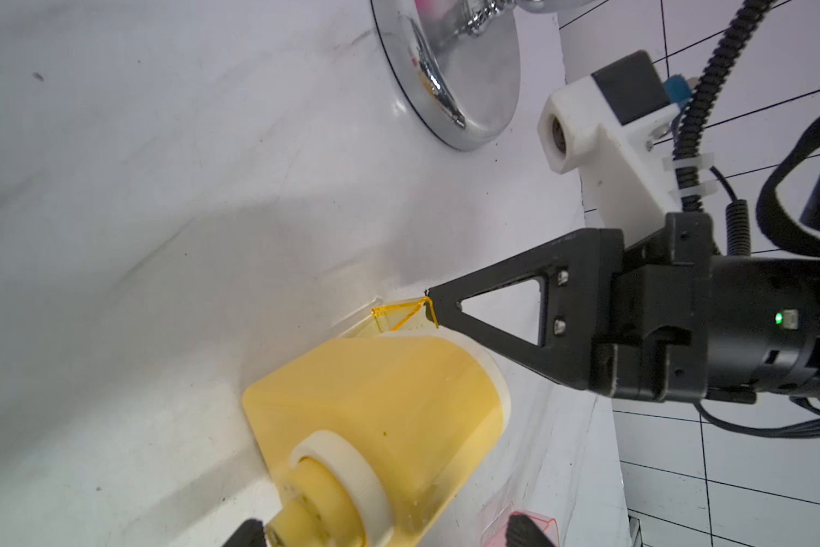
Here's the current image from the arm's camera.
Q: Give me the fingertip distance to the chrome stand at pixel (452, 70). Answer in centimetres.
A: 25.1
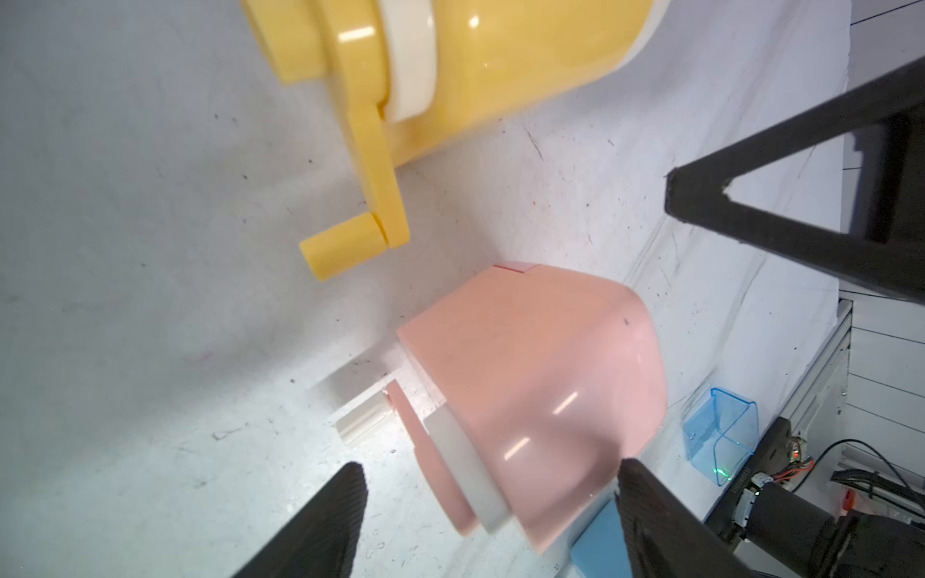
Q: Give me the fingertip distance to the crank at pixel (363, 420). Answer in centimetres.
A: 5.8
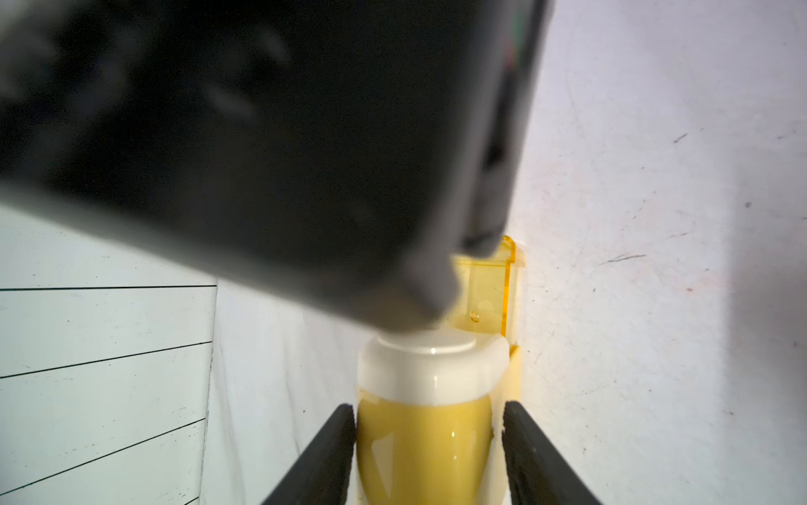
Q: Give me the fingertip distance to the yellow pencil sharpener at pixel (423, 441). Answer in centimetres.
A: 2.2
